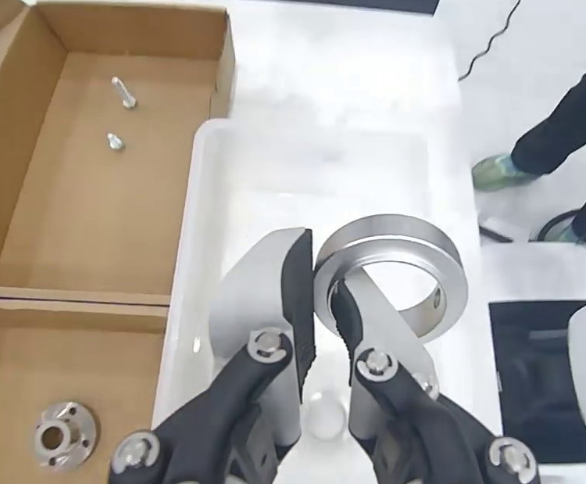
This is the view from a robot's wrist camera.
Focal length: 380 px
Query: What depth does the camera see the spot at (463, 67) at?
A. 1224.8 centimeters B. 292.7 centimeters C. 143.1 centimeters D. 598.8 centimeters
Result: C
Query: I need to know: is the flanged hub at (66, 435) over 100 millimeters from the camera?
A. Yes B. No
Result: A
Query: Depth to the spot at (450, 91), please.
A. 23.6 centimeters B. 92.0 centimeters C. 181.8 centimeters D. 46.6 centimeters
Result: D
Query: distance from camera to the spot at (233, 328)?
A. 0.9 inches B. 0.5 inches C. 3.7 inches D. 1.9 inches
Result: C
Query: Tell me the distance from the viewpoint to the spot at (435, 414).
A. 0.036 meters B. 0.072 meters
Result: B
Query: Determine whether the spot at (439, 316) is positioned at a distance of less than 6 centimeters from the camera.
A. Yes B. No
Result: B
